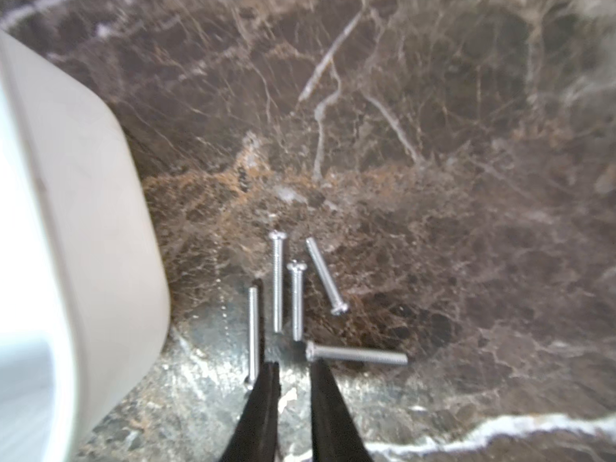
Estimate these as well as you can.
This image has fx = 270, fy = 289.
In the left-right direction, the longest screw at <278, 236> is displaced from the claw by 0.2 inches to the left.
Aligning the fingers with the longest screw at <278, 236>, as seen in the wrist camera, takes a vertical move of 1.3 inches up.
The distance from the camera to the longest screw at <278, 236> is 4.6 inches.
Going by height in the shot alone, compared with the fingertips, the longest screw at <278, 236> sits higher.
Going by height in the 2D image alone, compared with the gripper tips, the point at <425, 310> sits higher.
